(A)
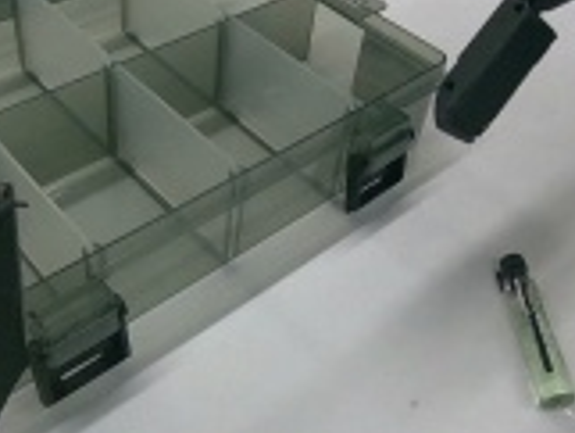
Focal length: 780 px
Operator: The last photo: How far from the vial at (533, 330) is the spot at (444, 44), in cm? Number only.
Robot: 16.0
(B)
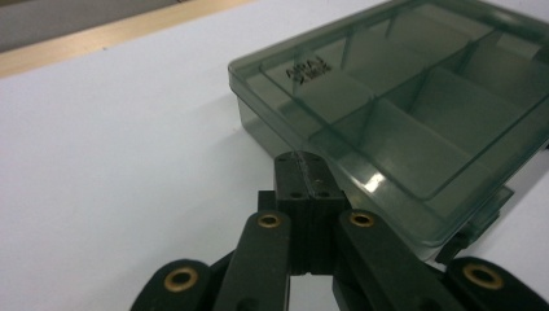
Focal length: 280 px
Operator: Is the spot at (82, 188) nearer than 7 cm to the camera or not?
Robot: no
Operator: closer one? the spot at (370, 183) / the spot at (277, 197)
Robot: spot at (277, 197)
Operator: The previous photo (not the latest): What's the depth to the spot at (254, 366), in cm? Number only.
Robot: 22.6
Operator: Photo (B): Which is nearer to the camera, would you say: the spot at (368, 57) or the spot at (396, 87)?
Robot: spot at (396, 87)
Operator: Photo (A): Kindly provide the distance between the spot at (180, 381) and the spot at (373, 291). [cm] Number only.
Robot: 6.9
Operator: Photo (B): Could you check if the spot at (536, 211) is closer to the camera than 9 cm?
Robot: no
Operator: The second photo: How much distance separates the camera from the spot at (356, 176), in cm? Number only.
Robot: 10.6
